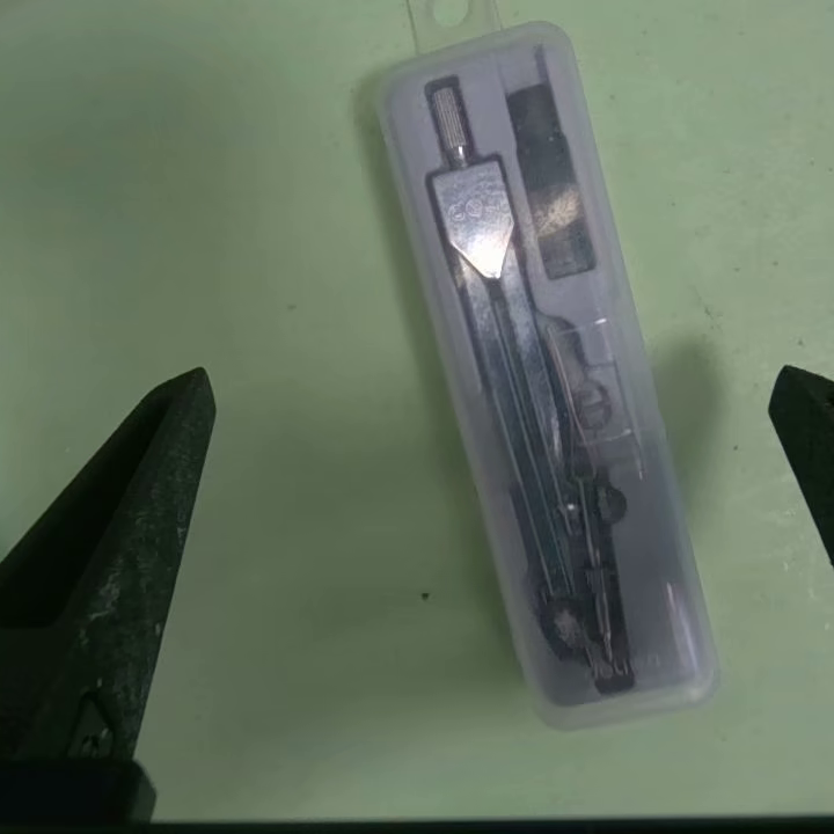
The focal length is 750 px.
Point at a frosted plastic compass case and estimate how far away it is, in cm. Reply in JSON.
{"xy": [484, 119], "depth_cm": 13.6}
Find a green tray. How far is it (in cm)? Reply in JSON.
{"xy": [93, 177], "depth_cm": 15.5}
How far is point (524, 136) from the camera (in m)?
0.135
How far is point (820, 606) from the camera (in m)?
0.148
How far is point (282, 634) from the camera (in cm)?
16.0
